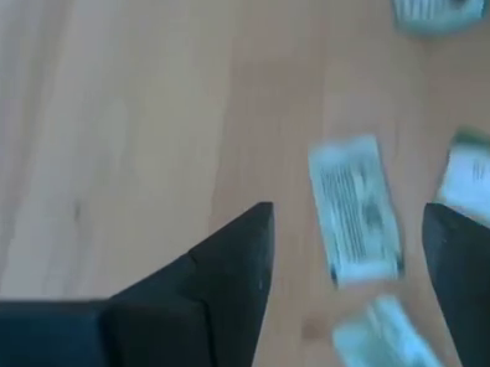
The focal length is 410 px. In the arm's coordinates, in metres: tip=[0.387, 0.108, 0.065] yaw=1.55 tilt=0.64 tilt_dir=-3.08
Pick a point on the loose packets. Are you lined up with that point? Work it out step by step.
Loose packets: at (351, 217)
Where the gripper would land if lowered vertically: (339, 246)
Error right in the picture ≈ 0.005 m
Error up in the picture ≈ 0.012 m
Picture right, in the arm's axes = (cos(yaw), sin(yaw)) = (cos(1.55), sin(1.55)) = (0.021, 1.000)
Picture up, in the arm's axes = (-sin(yaw), cos(yaw)) = (-1.000, 0.021)
Move = error right * picture right + error up * picture up = 0.005 * (0.021, 1.000) + 0.012 * (-1.000, 0.021) = (-0.012, 0.005) m
Target = tip + move = (0.387, 0.108) + (-0.012, 0.005) = (0.375, 0.113) m
Distance to move = sqrt((-0.012)^2 + 0.005^2) = 0.013 m
Lined up (within 0.02 m)? 0.013 < 0.02, so yes
